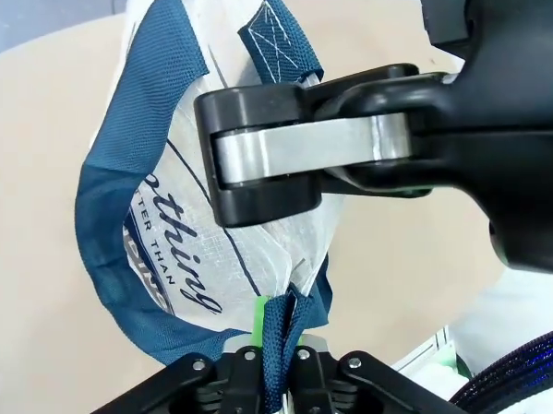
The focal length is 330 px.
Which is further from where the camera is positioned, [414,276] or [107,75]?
[414,276]

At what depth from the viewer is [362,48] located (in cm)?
46.9

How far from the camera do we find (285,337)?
0.357ft

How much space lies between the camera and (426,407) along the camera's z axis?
0.07 m

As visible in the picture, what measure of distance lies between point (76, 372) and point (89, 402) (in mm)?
39

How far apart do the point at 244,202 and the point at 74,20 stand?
132.8 centimetres

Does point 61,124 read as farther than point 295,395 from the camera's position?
Yes

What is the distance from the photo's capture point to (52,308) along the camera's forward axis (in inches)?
10.90

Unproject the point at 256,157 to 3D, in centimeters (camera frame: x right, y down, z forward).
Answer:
(-0.4, -0.9, 5.8)

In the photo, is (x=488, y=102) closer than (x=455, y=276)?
Yes

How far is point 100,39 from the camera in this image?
1.018ft

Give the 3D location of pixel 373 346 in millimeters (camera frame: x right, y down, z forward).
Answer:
(143, 204, 450)

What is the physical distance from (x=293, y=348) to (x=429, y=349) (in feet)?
2.81

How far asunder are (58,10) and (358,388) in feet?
4.61

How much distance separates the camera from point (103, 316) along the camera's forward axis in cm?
30.2

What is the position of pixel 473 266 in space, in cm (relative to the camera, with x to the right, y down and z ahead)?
(38.0, 11.3, 56.3)

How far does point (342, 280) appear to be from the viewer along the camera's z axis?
0.43m

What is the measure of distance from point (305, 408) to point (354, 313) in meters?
0.38

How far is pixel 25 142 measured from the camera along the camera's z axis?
0.27 meters

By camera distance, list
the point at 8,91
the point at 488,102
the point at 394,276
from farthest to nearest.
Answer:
the point at 394,276 → the point at 8,91 → the point at 488,102

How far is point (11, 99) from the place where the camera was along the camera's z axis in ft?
0.87

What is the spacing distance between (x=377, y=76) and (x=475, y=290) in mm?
651

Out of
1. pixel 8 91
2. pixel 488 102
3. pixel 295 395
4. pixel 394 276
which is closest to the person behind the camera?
pixel 488 102
